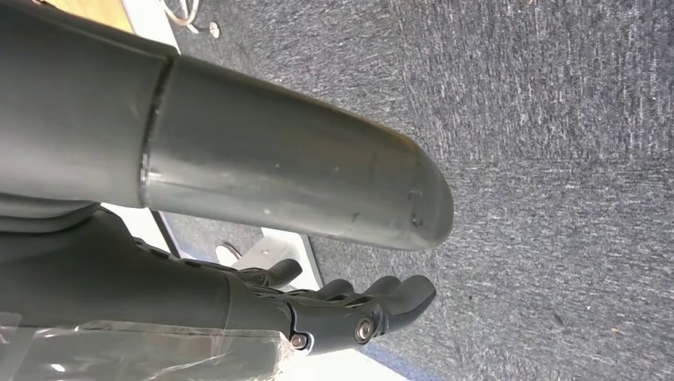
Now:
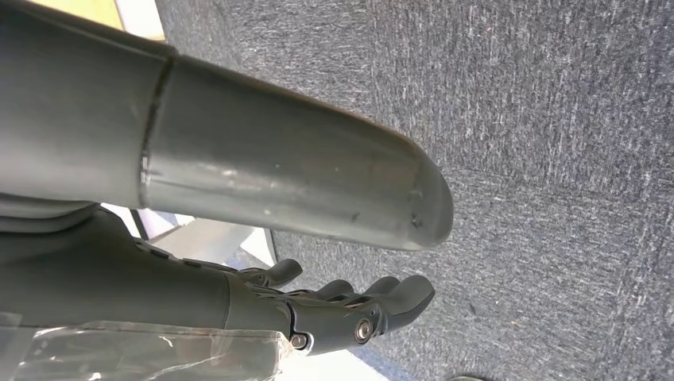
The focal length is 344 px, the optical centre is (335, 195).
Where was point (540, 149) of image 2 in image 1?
[616, 121]
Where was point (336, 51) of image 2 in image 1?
[363, 63]
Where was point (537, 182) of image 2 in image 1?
[618, 159]
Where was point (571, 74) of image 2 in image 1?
[642, 27]
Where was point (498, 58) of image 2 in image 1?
[547, 30]
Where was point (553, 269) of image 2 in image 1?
[657, 259]
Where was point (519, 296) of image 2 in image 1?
[616, 297]
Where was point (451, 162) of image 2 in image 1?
[508, 155]
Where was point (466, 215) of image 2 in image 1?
[533, 211]
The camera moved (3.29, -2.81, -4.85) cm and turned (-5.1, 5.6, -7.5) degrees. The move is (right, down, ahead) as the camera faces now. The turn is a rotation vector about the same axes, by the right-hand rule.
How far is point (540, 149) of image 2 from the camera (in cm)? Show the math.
Match in image 1: (616, 121)
Lens distortion: small
With the camera's turn undone = (616, 121) rotated by (5.1, -5.6, 7.5) degrees = (577, 128)
Parallax in x = 577 − 540 = 37 px
Pixels from centre = 577 − 335 = 242 px
Depth = (focal length × move right − pixels from centre × move ahead) ÷ parallax = (344 × 3.29 − 242 × (-4.85)) ÷ 37 = (1131.76 − (-1173.7)) ÷ 37 = 2305.46 ÷ 37 = 62.3 cm
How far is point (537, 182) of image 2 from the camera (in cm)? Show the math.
Match in image 1: (618, 159)
Lens distortion: small
With the camera's turn undone = (618, 159) rotated by (5.1, -5.6, 7.5) degrees = (572, 164)
Parallax in x = 572 − 537 = 35 px
Pixels from centre = 572 − 335 = 237 px
Depth = (focal length × move right − pixels from centre × move ahead) ÷ parallax = (344 × 3.29 − 237 × (-4.85)) ÷ 35 = (1131.76 − (-1149.45)) ÷ 35 = 2281.21 ÷ 35 = 65.2 cm
